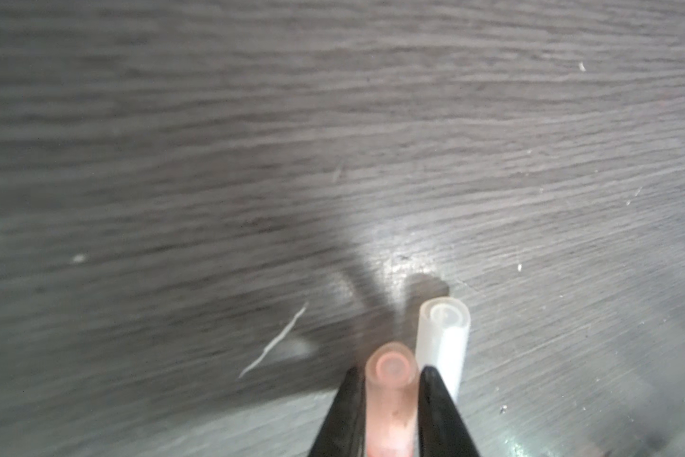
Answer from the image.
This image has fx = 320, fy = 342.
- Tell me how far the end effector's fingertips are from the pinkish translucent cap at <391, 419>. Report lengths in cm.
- 0.7 cm from the fingertips.
